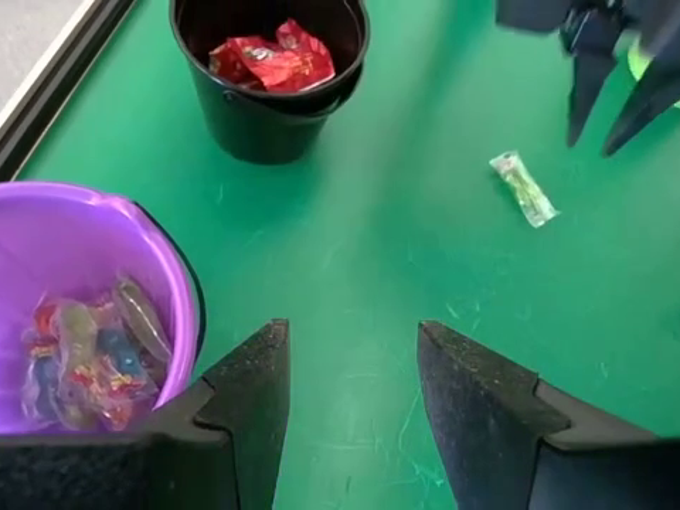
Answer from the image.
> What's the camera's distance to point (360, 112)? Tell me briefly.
Around 46.1 cm.
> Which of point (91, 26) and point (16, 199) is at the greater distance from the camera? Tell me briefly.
Farther: point (91, 26)
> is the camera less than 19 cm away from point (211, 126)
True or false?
False
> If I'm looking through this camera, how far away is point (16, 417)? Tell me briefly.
About 29.4 cm from the camera.
